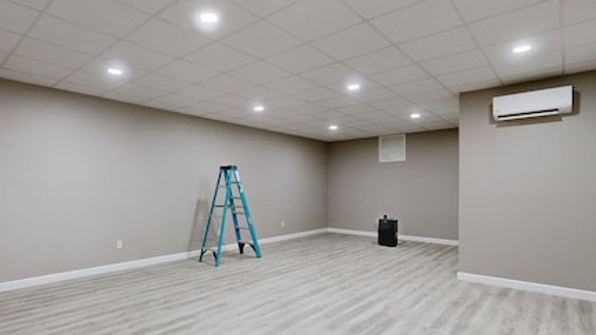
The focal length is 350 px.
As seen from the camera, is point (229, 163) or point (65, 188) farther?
point (229, 163)

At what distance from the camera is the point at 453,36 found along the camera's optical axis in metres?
3.16

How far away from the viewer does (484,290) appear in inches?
172

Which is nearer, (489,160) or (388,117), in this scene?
(489,160)

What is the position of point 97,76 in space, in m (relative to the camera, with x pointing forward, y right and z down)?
(4.00, -2.39, -1.07)

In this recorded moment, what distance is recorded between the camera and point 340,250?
697cm

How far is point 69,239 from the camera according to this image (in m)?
4.45

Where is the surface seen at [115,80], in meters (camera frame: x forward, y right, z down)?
(4.17, -2.26, -1.06)

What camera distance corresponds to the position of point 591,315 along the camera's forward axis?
3571 millimetres

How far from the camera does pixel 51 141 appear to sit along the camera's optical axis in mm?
4386

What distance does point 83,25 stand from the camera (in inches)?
109

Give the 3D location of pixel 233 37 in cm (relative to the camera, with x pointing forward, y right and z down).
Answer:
(307, -58, -113)

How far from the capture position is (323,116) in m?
6.40

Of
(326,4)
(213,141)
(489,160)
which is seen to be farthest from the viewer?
(213,141)

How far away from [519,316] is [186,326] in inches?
127

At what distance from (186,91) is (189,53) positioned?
136 centimetres

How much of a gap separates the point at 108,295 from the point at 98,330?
1.02 metres

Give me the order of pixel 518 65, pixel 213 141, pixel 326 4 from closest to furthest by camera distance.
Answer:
1. pixel 326 4
2. pixel 518 65
3. pixel 213 141

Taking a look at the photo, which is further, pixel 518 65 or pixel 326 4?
pixel 518 65

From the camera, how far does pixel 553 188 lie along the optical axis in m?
4.25

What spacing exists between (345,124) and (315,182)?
2.47 metres

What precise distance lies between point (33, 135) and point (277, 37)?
137 inches

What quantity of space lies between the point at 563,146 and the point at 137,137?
5.73 metres
